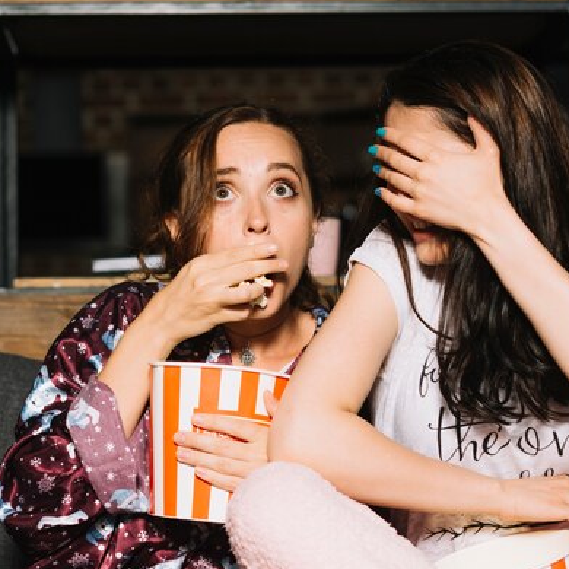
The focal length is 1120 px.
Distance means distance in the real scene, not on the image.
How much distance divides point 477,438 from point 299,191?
42cm

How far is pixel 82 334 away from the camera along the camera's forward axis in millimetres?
1511

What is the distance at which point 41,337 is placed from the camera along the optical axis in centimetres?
198

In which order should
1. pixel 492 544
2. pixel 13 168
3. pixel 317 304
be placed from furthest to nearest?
pixel 13 168, pixel 317 304, pixel 492 544

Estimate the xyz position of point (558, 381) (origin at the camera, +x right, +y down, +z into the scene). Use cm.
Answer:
(33, 12, 135)

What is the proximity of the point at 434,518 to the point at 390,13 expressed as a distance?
107 cm

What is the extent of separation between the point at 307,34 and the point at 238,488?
1.27 meters

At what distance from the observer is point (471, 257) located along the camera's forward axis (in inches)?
54.3

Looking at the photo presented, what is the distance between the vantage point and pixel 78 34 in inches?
87.1

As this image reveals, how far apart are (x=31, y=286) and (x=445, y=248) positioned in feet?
2.88

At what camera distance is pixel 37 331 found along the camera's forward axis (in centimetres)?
198

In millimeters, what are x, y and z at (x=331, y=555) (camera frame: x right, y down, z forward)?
(47, 271, 1107)

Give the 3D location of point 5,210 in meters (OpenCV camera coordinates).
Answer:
(-0.55, -0.15, 2.27)

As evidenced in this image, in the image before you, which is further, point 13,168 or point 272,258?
point 13,168

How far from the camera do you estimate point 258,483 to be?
1.15 meters

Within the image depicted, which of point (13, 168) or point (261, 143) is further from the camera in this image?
point (13, 168)

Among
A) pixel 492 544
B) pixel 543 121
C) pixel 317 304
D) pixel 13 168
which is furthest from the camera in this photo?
pixel 13 168

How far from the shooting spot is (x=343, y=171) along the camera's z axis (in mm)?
5371

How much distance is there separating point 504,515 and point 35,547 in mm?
581

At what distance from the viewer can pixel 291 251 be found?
4.93 feet

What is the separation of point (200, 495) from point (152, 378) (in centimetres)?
14

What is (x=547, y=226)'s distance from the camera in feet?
4.52

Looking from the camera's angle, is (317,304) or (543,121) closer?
(543,121)
